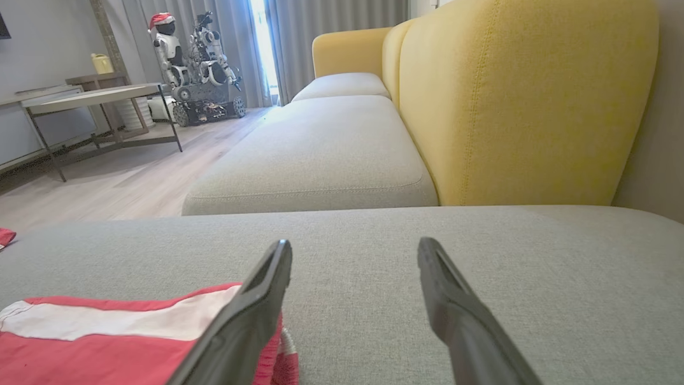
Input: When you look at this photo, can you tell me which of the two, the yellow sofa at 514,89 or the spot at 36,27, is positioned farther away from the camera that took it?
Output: the spot at 36,27
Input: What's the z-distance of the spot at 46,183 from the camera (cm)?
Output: 195.7 centimeters
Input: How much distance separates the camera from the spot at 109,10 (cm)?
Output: 312.7 centimeters
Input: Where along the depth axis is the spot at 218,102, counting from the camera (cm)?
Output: 333.4 centimeters
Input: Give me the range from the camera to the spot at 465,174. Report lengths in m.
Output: 0.583 meters
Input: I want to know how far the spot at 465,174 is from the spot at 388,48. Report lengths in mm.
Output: 1793 millimeters
